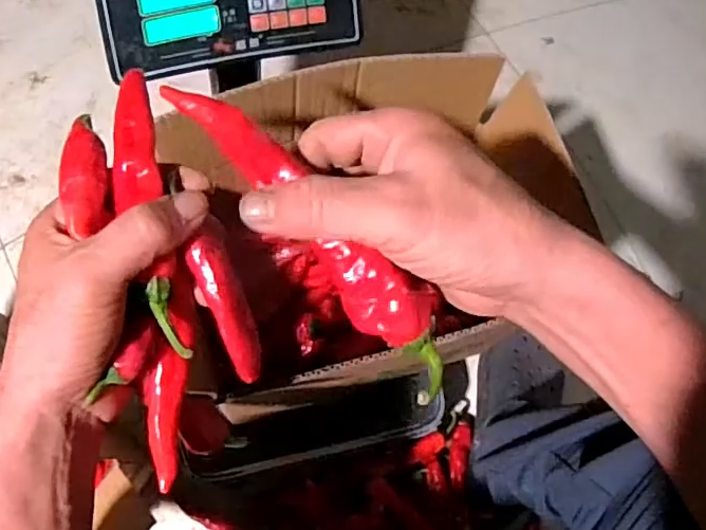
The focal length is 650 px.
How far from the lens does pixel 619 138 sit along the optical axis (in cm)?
93.4

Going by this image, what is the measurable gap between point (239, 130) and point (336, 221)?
0.189 ft

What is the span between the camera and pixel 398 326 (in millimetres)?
266

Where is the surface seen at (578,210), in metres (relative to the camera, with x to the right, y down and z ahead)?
(0.168, -0.047, 0.468)

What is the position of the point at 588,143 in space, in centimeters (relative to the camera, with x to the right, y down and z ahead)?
(34.8, -19.5, 92.2)

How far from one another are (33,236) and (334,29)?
0.402 meters

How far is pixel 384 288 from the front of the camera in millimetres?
266

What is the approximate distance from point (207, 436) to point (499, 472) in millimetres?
382

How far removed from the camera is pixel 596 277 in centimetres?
25.2

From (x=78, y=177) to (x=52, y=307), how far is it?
6.0 centimetres

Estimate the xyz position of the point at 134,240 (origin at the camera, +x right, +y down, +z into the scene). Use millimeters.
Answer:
(-86, -12, 248)

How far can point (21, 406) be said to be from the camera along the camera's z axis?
0.808 ft

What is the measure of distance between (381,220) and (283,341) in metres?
0.363

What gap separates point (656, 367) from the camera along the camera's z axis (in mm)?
258

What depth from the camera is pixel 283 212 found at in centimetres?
25.2

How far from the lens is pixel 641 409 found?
0.269 metres

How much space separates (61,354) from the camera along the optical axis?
0.805 ft
